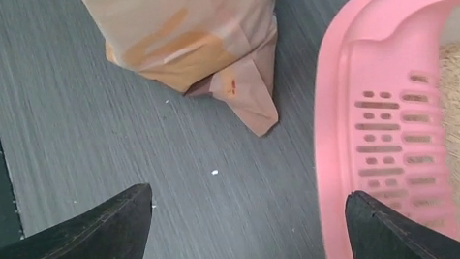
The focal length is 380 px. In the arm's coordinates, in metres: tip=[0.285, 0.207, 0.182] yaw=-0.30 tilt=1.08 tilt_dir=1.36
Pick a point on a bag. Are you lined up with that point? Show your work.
Bag: at (217, 45)
Where the gripper would land, going straight down: (282, 214)
Gap right in the picture ≈ -0.038 m
Gap up in the picture ≈ 0.113 m
Picture right, in the arm's axes = (cos(yaw), sin(yaw)) = (cos(-0.30), sin(-0.30)) = (0.955, -0.296)
Picture up, in the arm's axes = (-sin(yaw), cos(yaw)) = (0.296, 0.955)
Move = gap right * picture right + gap up * picture up = -0.038 * (0.955, -0.296) + 0.113 * (0.296, 0.955) = (-0.003, 0.119) m
Target = tip + move = (0.285, 0.207) + (-0.003, 0.119) = (0.282, 0.326) m
Length of the move = sqrt((-0.003)^2 + 0.119^2) = 0.119 m
Lined up (within 0.02 m)? 0.119 >= 0.02, so no
